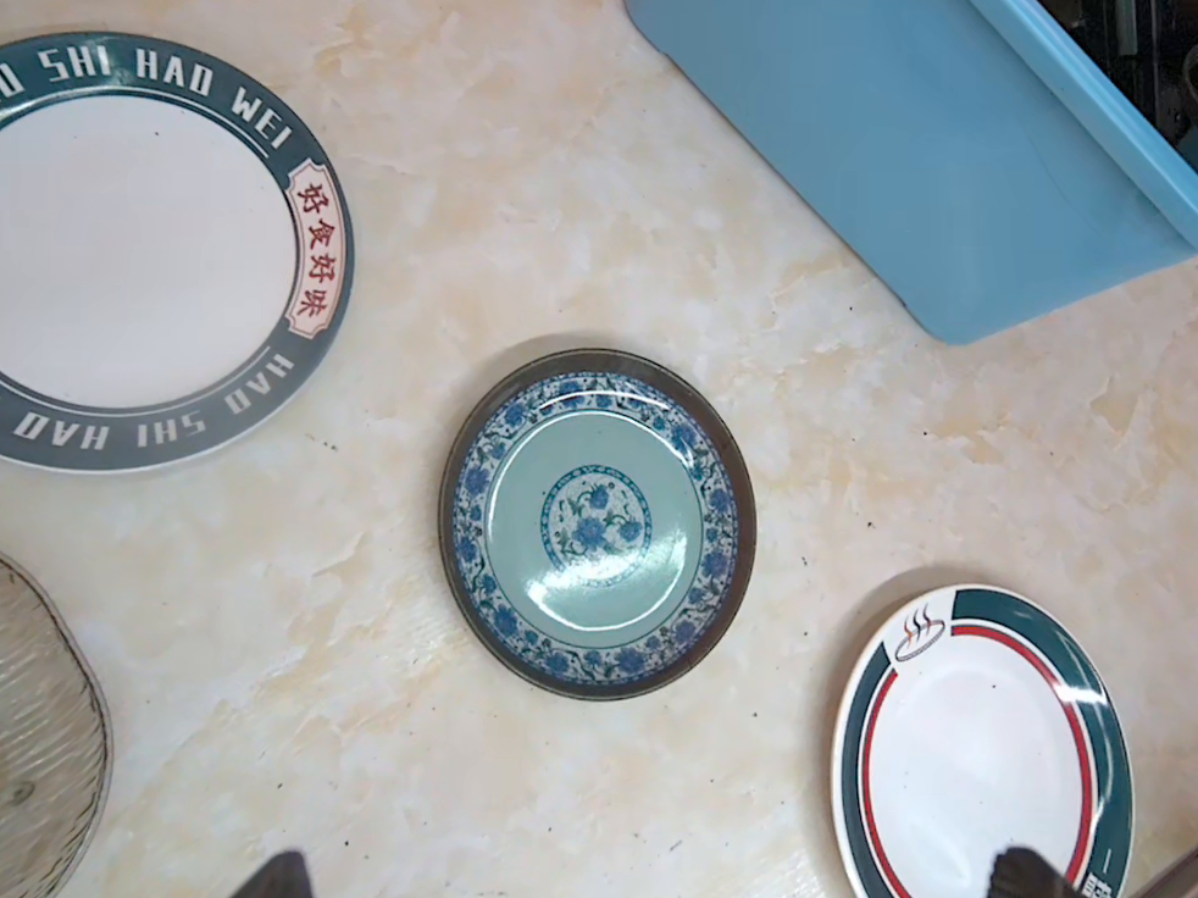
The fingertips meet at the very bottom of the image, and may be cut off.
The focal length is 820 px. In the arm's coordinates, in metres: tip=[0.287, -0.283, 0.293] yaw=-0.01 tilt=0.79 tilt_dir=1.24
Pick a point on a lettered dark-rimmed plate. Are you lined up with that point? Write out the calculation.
Lettered dark-rimmed plate: pixel (99, 248)
Going straight down, the gripper lands at: (446, 731)
Gap right in the picture ≈ -0.156 m
Gap up in the picture ≈ 0.186 m
Picture right, in the arm's axes = (cos(yaw), sin(yaw)) = (cos(-0.01), sin(-0.01)) = (1.000, -0.010)
Picture up, in the arm's axes = (-sin(yaw), cos(yaw)) = (0.010, 1.000)
Move = gap right * picture right + gap up * picture up = -0.156 * (1.000, -0.010) + 0.186 * (0.010, 1.000) = (-0.154, 0.188) m
New position = tip + move = (0.287, -0.283) + (-0.154, 0.188) = (0.133, -0.095) m
Length of the move = sqrt((-0.154)^2 + 0.188^2) = 0.243 m
Lined up (within 0.02 m)? 0.243 >= 0.02, so no
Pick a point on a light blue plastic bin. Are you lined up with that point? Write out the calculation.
Light blue plastic bin: pixel (832, 4)
Going straight down, the gripper lands at: (446, 731)
Gap right in the picture ≈ 0.139 m
Gap up in the picture ≈ 0.287 m
Picture right, in the arm's axes = (cos(yaw), sin(yaw)) = (cos(-0.01), sin(-0.01)) = (1.000, -0.010)
Picture up, in the arm's axes = (-sin(yaw), cos(yaw)) = (0.010, 1.000)
Move = gap right * picture right + gap up * picture up = 0.139 * (1.000, -0.010) + 0.287 * (0.010, 1.000) = (0.142, 0.286) m
New position = tip + move = (0.287, -0.283) + (0.142, 0.286) = (0.429, 0.003) m
Length of the move = sqrt(0.142^2 + 0.286^2) = 0.319 m
Lined up (within 0.02 m)? 0.319 >= 0.02, so no
